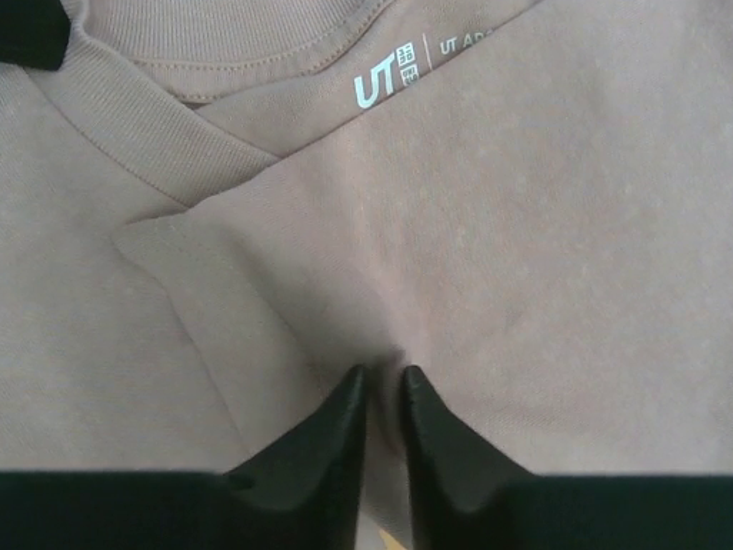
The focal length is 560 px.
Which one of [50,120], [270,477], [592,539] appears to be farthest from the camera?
[50,120]

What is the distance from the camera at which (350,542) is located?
3.78 inches

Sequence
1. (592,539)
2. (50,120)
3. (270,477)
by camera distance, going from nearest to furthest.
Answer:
(592,539) → (270,477) → (50,120)

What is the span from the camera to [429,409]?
0.108m

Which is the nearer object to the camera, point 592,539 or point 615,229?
point 592,539

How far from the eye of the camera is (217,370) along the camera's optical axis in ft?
0.509

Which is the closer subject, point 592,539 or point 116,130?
point 592,539

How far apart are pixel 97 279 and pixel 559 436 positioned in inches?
5.50

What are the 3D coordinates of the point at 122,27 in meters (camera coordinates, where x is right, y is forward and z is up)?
(-0.063, 0.149, 0.063)

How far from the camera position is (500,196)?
0.530 feet

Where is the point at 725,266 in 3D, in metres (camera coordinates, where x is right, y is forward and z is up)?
(0.113, 0.171, 0.003)

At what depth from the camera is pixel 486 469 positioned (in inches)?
3.09

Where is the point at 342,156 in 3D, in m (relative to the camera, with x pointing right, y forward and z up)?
(-0.007, 0.156, 0.032)

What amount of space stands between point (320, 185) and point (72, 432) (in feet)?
0.311

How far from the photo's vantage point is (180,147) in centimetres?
15.2

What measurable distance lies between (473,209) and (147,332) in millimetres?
96

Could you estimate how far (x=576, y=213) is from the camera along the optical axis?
16.4cm

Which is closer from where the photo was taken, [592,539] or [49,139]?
[592,539]

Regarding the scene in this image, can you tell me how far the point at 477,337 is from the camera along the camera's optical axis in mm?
162

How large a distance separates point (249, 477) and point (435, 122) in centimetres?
11.5

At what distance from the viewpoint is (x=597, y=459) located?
0.554 ft

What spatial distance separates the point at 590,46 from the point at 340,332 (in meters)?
0.110

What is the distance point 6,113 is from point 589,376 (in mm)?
175
